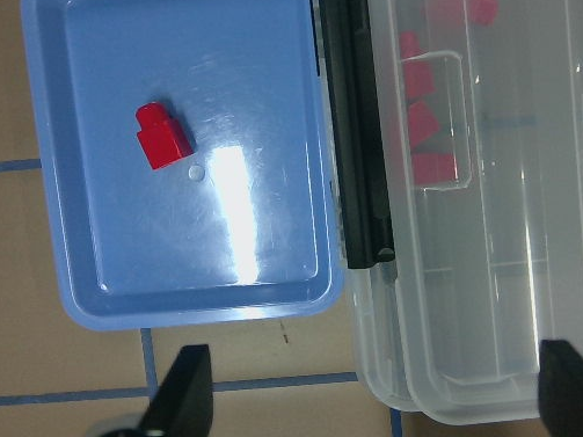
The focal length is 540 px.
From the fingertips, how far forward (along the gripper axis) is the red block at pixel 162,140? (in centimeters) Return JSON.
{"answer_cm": 32.6}

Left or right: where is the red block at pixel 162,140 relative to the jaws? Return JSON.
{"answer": "left"}

